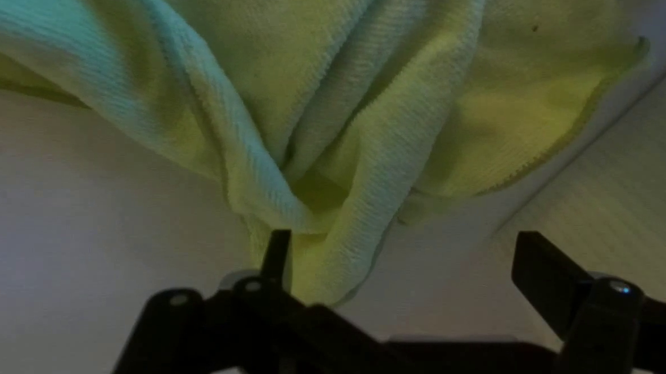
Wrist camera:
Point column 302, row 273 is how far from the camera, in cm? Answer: 20.1
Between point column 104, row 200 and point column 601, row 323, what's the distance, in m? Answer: 0.220
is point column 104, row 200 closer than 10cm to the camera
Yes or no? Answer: no
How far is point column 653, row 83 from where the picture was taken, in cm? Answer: 20.8
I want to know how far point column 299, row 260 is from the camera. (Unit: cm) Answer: 20.5
